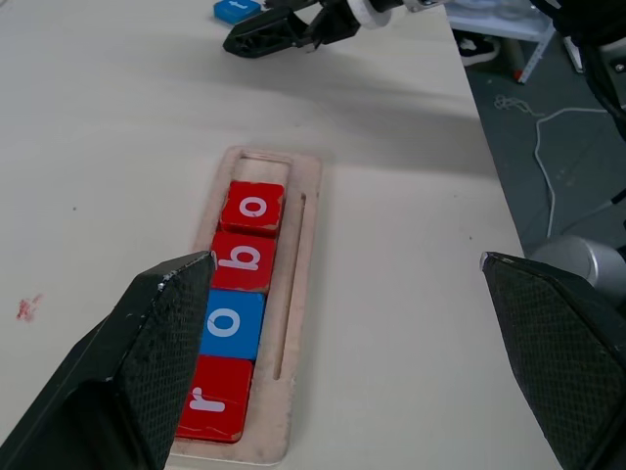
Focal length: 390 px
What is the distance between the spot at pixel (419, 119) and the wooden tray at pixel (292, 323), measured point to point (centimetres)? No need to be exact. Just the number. 18
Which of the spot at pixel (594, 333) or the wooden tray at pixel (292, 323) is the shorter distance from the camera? spot at pixel (594, 333)
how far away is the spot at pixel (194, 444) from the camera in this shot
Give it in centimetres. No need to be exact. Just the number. 15
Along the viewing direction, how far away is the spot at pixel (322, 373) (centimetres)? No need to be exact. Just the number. 17
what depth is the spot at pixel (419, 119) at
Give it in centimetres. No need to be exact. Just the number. 28
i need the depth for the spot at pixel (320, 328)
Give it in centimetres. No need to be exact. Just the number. 18
